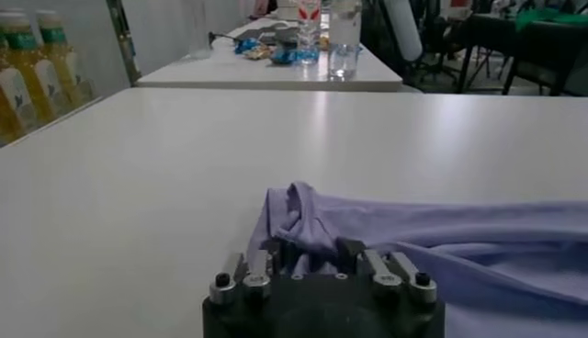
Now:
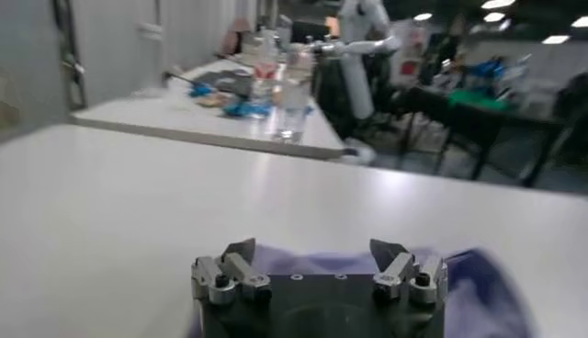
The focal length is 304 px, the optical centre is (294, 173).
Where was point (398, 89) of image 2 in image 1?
[450, 24]
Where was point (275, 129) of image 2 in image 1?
[326, 70]
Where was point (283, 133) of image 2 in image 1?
[335, 73]
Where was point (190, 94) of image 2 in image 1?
[235, 51]
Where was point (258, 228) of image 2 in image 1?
[328, 153]
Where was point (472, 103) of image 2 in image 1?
[545, 22]
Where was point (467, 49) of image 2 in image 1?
out of view
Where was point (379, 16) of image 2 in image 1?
out of view
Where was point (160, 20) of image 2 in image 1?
out of view
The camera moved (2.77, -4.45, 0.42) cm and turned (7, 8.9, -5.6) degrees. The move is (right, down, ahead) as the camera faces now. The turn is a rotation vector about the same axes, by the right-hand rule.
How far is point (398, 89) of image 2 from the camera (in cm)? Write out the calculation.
In image 1: (450, 24)
Lens distortion: small
With the camera's turn undone = (450, 24) rotated by (-7, -8.9, 5.6) degrees = (399, 87)
Parallax in y = 87 - 89 = -2 px, too small to triangulate
Depth by eye: about 370.8 cm
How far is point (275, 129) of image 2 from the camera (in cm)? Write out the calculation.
In image 1: (326, 70)
Lens distortion: small
With the camera's turn undone = (326, 70) rotated by (-7, -8.9, 5.6) degrees = (286, 112)
Parallax in y = 112 - 129 = -17 px
Pixels from centre = 112 - 173 = -61 px
Depth = (focal length * move down - pixels from centre * move ahead) / parallax = (304 * (-4.45) - (-61) * 0.42) / (-17) = (-1352.8 - (-25.62)) / (-17) = -1327.18 / (-17) = 78.1 cm
